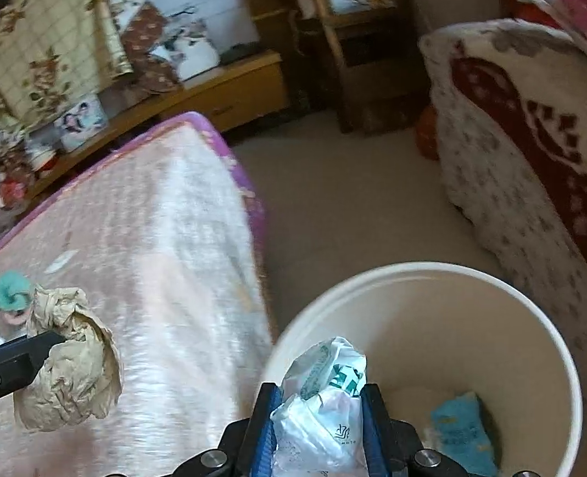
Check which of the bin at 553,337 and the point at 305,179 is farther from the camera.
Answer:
The point at 305,179
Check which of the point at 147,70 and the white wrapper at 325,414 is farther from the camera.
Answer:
The point at 147,70
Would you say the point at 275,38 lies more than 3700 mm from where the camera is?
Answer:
No
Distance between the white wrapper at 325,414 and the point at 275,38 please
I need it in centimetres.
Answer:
Approx. 175.0 cm
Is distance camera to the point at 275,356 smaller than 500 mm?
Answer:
Yes
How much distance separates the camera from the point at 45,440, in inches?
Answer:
Approx. 7.2 in
